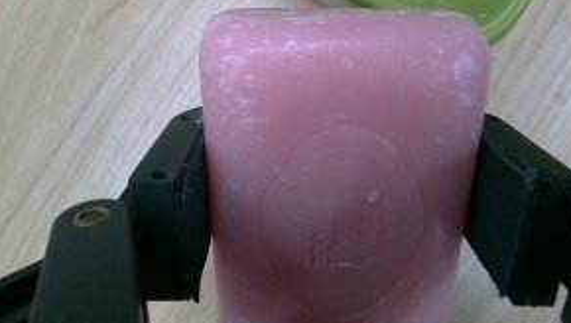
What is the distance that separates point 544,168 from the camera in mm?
72

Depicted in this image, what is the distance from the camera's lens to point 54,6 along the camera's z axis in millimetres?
161

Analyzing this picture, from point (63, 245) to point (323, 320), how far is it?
56 millimetres

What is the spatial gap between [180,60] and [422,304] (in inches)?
4.72

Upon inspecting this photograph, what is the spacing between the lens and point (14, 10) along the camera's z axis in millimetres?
162

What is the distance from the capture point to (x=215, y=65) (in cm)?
7.7

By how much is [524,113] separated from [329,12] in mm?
116

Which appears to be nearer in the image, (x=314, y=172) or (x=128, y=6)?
(x=314, y=172)

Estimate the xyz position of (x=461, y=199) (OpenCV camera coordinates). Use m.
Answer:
(0.036, 0.008, 0.087)

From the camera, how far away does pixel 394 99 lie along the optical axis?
0.077 m

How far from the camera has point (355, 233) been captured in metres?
0.087

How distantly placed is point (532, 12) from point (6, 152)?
21.1 centimetres

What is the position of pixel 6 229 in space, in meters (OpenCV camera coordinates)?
(-0.114, 0.028, 0.177)

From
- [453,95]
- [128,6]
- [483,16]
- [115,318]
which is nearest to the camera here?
[115,318]

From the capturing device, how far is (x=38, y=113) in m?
0.168

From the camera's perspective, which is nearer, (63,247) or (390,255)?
(63,247)

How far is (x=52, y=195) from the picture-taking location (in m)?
0.173

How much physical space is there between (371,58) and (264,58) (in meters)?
0.019

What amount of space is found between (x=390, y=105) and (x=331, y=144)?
1.3 cm

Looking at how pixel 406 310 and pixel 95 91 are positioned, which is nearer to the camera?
pixel 406 310

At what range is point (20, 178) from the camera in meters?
0.173

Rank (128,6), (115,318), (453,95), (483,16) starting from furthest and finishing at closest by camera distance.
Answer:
(128,6) > (483,16) > (453,95) > (115,318)

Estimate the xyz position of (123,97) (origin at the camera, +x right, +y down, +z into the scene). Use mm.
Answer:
(-63, -25, 165)
